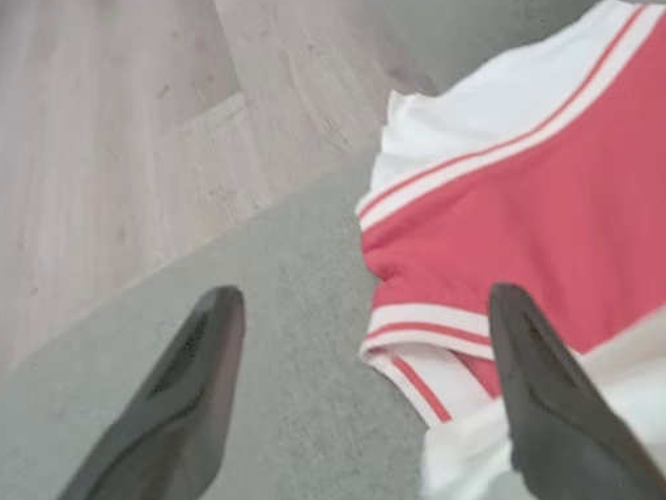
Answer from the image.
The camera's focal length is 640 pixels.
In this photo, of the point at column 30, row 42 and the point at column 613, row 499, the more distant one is the point at column 30, row 42.
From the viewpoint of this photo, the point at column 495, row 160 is 25.3 cm away.
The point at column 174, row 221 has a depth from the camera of 97.9 cm.
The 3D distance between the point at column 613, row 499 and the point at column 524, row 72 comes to 27.2 cm.
